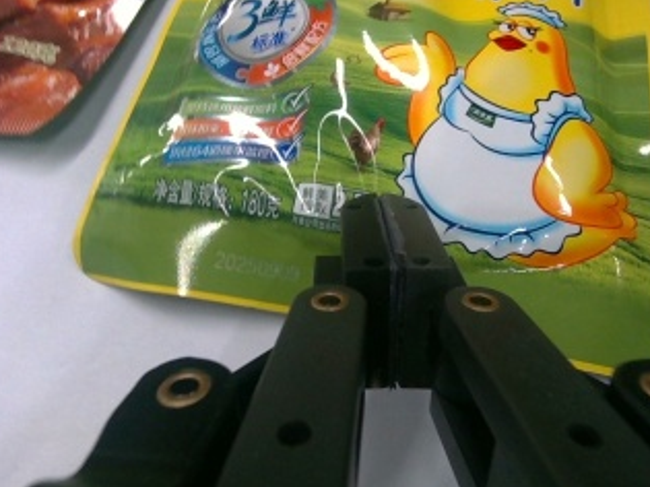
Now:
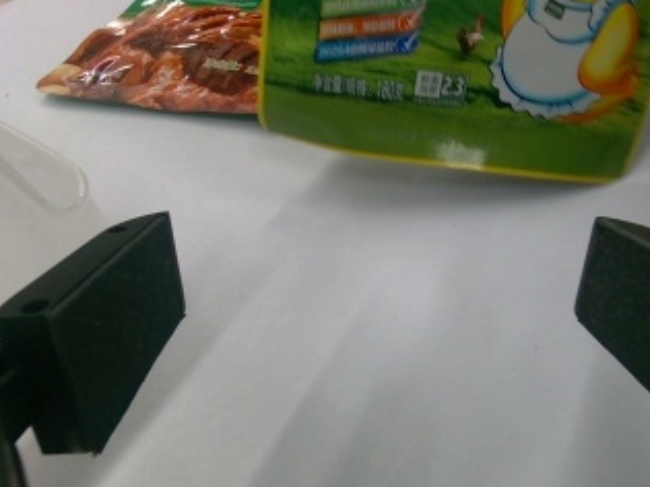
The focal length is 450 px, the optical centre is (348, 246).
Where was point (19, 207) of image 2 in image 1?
out of view
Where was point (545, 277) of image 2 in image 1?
hidden
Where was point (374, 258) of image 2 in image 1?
hidden
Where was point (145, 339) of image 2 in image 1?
on the gripper
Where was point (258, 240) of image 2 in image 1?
[1, 395]
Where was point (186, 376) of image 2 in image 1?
out of view
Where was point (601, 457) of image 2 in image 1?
out of view
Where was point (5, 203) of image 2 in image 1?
out of view
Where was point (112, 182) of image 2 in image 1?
out of view
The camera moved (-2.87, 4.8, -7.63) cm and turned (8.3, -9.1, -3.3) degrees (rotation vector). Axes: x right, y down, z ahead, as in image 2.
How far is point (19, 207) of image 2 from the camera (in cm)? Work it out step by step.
Same point in image 1: out of view, so can't triangulate
Depth ≈ 11.1 cm
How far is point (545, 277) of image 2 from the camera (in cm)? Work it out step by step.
Same point in image 1: hidden, so can't triangulate
Depth ≈ 16.2 cm
